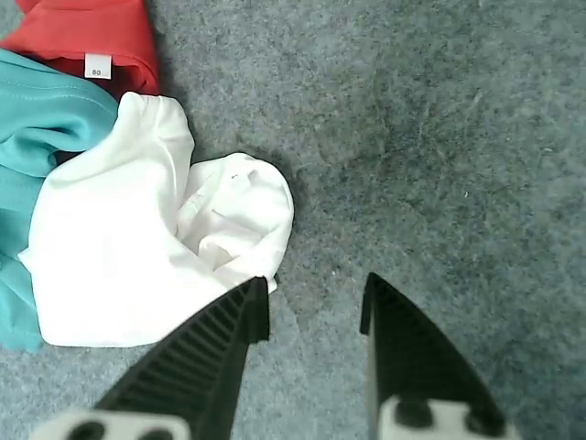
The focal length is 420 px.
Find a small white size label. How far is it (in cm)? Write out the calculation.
Position in the image: (96, 65)
Endpoints: (84, 65), (110, 67)
Apparent size = √((110 - 84)² + (67 - 65)²) = 26 px
Actual size ≈ 1.4 cm
Depth = focal length × actual size / apparent size = 420 × 1.4 / 26 = 22.6 cm
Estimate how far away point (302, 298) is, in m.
0.23
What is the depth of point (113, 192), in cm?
20.0
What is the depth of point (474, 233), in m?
0.21
